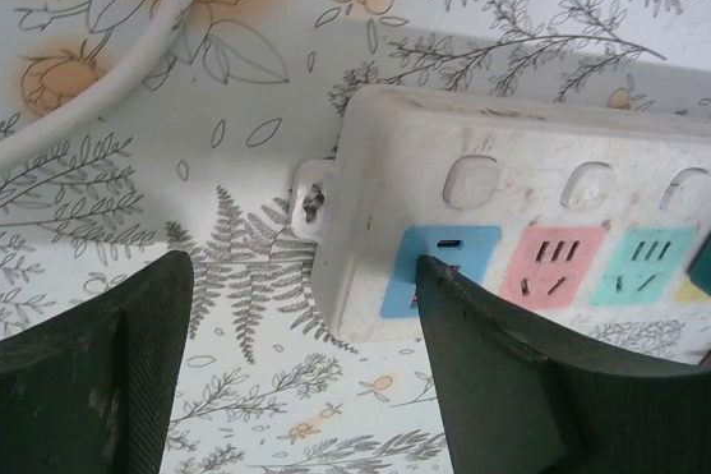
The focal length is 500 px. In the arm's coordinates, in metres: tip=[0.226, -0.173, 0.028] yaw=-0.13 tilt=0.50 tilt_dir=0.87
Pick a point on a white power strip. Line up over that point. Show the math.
White power strip: at (573, 211)
Where the gripper would land: (284, 229)
Error right in the image: about 0.084 m
Error up in the image: about 0.010 m
Image right, in the arm's axes = (cos(yaw), sin(yaw)) = (cos(-0.13), sin(-0.13)) = (0.992, -0.130)
Image up, in the arm's axes = (-sin(yaw), cos(yaw)) = (0.130, 0.992)
Move = error right * image right + error up * image up = 0.084 * (0.992, -0.130) + 0.010 * (0.130, 0.992) = (0.085, -0.001) m
Target = tip + move = (0.226, -0.173) + (0.085, -0.001) = (0.311, -0.174) m
Distance to move = sqrt(0.085^2 + (-0.001)^2) = 0.085 m
Lined up before the move (within 0.02 m)? 0.085 >= 0.02, so no
